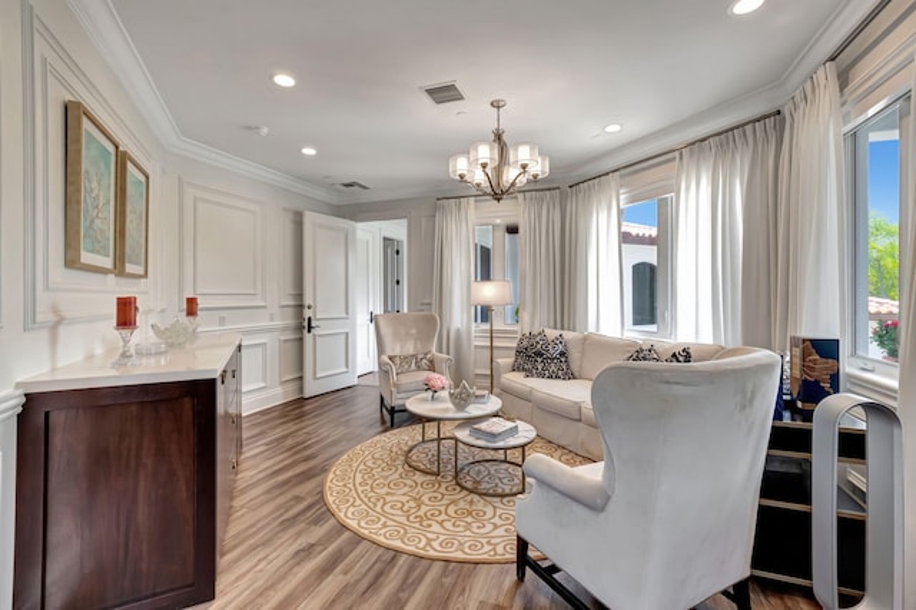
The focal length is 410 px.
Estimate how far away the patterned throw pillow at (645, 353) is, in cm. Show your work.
Edges: (626, 358), (661, 359)
True size ≈ 26.6 cm
Size in pixels = sqrt((661 - 626)^2 + (359 - 358)^2) = 35 px
Depth = focal length * true size / size in pixels = 410 * 26.6 / 35 = 311.6 cm
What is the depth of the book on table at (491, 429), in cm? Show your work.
Edges: (473, 436), (516, 422)
True size ≈ 27.9 cm
Size in pixels = sqrt((516 - 473)^2 + (436 - 422)^2) = 45 px
Depth = focal length * true size / size in pixels = 410 * 27.9 / 45 = 254.2 cm
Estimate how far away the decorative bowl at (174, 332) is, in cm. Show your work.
Edges: (154, 334), (198, 325)
True size ≈ 26.4 cm
Size in pixels = sqrt((198 - 154)^2 + (334 - 325)^2) = 45 px
Depth = focal length * true size / size in pixels = 410 * 26.4 / 45 = 240.5 cm
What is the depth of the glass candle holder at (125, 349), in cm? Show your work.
Edges: (125, 327), (124, 366)
True size ≈ 17.2 cm
Size in pixels = sqrt((125 - 124)^2 + (366 - 327)^2) = 39 px
Depth = focal length * true size / size in pixels = 410 * 17.2 / 39 = 180.8 cm
